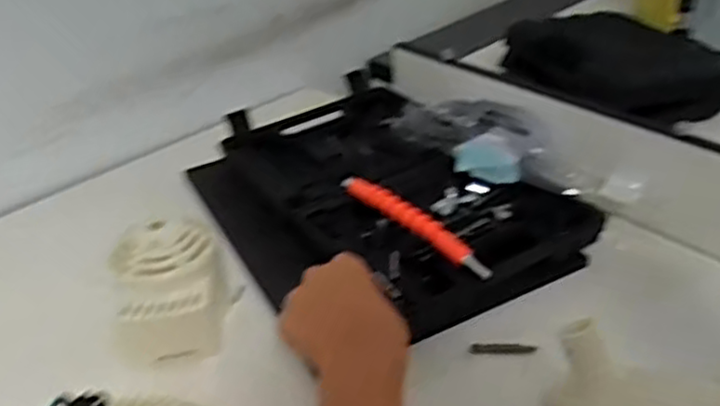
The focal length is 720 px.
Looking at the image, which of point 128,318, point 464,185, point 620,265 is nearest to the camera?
point 128,318

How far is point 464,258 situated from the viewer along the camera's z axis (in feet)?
1.78

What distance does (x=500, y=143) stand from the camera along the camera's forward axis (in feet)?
2.19

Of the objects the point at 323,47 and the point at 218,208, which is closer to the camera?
the point at 218,208

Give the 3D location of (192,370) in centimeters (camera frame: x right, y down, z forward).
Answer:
(-12.7, 12.6, 54.4)

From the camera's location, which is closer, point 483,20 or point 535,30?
point 535,30

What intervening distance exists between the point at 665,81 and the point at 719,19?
0.711ft

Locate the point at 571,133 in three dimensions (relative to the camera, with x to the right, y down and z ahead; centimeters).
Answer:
(18.6, -6.1, 63.5)

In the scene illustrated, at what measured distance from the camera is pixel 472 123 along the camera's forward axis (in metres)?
0.67

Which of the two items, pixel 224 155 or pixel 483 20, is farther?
pixel 483 20

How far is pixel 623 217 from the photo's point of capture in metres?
0.61

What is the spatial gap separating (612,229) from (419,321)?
20.1 cm

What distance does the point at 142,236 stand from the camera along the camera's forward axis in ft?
1.77

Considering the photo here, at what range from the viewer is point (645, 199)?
0.60 meters

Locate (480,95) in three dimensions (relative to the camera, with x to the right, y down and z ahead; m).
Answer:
(0.121, -0.108, 0.725)

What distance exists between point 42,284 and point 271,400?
27.8 centimetres

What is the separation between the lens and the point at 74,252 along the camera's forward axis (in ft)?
2.26

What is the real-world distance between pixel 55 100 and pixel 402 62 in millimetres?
357

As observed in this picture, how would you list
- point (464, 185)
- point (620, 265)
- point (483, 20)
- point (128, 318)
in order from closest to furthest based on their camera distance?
point (128, 318) → point (620, 265) → point (464, 185) → point (483, 20)

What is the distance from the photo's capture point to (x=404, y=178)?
0.68 meters

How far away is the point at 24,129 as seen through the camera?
2.331 ft

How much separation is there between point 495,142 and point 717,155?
0.19 meters

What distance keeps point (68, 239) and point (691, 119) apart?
64.0cm
